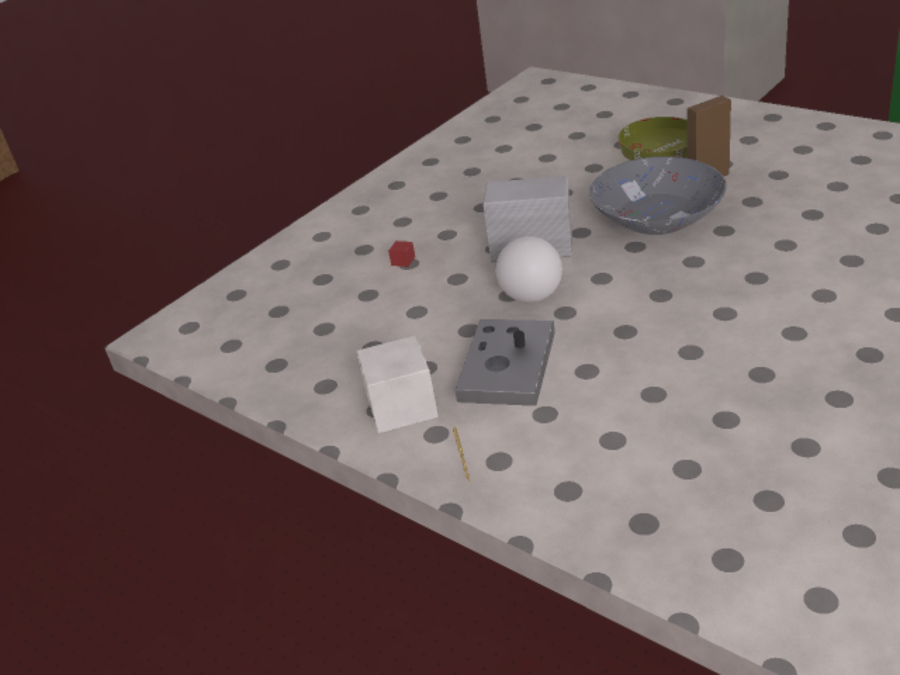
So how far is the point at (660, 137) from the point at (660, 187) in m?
0.13
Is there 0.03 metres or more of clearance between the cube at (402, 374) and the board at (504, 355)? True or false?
False.
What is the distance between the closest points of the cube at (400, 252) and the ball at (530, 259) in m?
0.11
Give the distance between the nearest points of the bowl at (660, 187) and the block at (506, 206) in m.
0.02
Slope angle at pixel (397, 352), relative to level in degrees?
0
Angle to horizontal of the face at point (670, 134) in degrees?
1
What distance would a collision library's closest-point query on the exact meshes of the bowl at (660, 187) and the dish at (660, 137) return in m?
0.05
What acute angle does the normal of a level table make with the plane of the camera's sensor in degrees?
36
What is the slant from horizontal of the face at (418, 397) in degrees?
90
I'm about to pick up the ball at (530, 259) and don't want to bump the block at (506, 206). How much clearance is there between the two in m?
0.03
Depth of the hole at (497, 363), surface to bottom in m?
0.01
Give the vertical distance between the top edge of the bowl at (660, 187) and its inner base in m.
0.03
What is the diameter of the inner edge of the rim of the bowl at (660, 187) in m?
0.12
